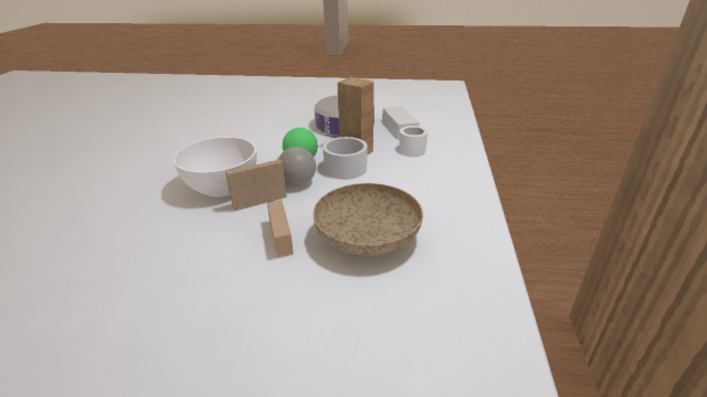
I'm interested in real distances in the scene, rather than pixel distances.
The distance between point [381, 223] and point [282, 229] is 4in.
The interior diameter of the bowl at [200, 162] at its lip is 3in.
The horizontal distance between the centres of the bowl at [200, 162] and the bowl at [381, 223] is 7in.
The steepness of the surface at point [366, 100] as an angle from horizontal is 90 deg.
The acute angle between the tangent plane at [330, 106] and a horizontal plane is 1 deg.
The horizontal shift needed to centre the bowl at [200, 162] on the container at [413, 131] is 9in.
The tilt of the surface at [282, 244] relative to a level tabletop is 89 deg.
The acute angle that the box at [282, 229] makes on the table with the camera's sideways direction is 74 deg.
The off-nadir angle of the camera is 58 deg.
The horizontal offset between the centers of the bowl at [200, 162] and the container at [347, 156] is 6in.
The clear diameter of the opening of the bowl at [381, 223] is 4in.
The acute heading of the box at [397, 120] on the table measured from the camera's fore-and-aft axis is 14 deg.
